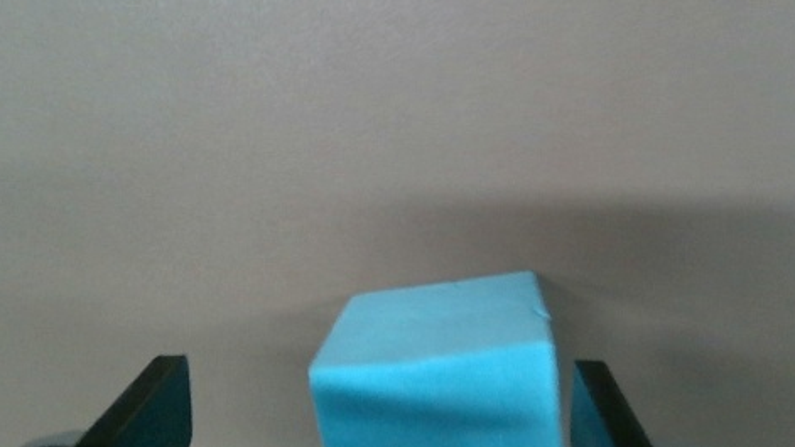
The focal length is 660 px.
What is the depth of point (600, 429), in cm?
12.2
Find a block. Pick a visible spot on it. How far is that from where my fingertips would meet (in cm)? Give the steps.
Where the fingertips would meet: at (386, 375), depth ≈ 16.4 cm
Block: at (434, 383), depth ≈ 16.8 cm
Ahead = object depth − fingertip depth = 16.8 − 16.4 = 0.4 cm
Right of the fingertips ≈ 1.2 cm
Down from the fingertips ≈ 0.4 cm
Distance = √(ahead² + right² + down²) = √(0.4² + 1.2² + 0.4²) = 1.3 cm
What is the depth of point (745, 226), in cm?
22.0
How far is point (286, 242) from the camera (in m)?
0.234
